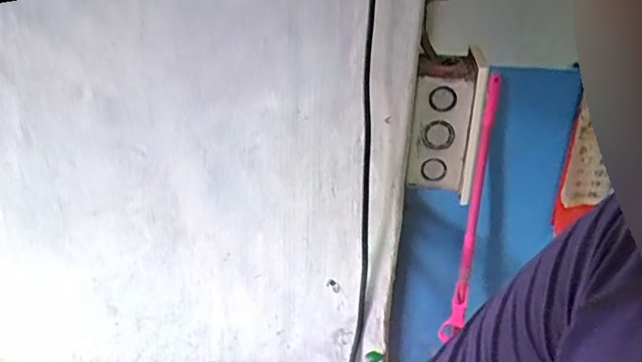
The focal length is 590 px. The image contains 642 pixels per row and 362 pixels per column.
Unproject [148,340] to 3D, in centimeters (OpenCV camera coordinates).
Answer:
(-16.4, 15.2, 56.2)

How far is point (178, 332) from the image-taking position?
552 millimetres

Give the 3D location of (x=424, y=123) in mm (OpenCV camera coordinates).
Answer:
(83, -45, 470)

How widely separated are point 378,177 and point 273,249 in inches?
4.39

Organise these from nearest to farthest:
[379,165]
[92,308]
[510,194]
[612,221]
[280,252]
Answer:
[612,221]
[379,165]
[280,252]
[92,308]
[510,194]

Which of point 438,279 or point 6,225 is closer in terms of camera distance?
point 6,225

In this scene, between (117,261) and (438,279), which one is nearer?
(117,261)

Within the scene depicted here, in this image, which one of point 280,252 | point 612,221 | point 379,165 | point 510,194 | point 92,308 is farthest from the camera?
point 510,194

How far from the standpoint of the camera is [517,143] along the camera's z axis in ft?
4.799

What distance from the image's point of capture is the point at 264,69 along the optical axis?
0.432m

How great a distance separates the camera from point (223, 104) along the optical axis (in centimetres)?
43.9

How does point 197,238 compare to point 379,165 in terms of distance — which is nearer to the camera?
point 379,165

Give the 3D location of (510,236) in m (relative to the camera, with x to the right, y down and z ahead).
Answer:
(0.512, 0.150, 1.600)

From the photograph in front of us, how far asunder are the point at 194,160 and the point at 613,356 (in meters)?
0.340

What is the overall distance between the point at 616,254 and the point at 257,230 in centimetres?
30.5

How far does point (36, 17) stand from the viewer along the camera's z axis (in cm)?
42.6

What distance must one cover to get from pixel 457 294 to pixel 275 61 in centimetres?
127.9

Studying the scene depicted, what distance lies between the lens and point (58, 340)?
576mm

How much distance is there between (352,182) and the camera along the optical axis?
461mm

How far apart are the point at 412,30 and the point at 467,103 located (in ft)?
0.269

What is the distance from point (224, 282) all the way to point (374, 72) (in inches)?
9.16

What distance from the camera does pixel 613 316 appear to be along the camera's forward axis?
0.749 ft

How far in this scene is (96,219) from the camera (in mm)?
507
